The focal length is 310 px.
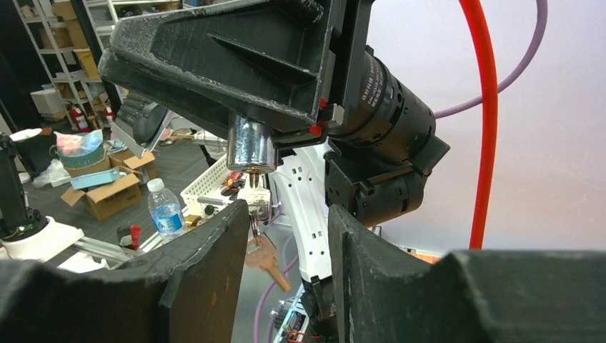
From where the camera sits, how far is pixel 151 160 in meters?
2.841

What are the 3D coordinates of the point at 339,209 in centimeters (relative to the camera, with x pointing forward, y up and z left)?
(12.8, -1.6, -1.6)

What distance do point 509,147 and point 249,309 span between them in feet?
1.950

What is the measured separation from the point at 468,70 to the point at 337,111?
520 mm

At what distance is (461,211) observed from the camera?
0.680 meters

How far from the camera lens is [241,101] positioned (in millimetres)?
127

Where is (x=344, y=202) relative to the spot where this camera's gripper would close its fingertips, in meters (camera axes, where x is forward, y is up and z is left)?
(0.107, -0.009, -0.043)

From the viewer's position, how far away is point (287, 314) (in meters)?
0.588

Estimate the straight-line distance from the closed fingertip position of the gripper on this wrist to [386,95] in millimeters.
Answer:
95

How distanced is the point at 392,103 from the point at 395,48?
0.443 metres

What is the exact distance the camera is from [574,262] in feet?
0.111

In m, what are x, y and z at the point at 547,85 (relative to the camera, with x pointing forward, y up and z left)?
(0.515, 0.143, -0.421)

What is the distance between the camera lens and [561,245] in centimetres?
62.9

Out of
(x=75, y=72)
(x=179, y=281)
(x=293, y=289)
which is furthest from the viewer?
(x=75, y=72)

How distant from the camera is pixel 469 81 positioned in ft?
1.823

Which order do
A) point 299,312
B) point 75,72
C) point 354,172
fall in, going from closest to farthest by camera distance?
point 354,172
point 299,312
point 75,72

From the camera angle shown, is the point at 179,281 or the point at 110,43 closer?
the point at 179,281

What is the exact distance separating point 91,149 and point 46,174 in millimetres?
871

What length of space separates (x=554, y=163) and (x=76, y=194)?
2843 mm

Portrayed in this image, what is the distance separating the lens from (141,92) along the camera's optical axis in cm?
13.0

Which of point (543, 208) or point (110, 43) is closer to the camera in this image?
point (110, 43)

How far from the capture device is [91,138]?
8.580 feet

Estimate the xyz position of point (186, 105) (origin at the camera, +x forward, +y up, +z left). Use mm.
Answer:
(143, 30, 53)

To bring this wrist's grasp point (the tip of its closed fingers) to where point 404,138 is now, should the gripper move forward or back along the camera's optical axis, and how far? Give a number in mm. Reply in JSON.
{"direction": "forward", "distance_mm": 65}

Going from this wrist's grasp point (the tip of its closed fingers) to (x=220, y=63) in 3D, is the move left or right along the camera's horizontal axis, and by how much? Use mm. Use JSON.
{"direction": "left", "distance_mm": 26}

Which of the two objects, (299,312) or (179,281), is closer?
(179,281)

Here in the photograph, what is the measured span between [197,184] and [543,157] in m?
0.853
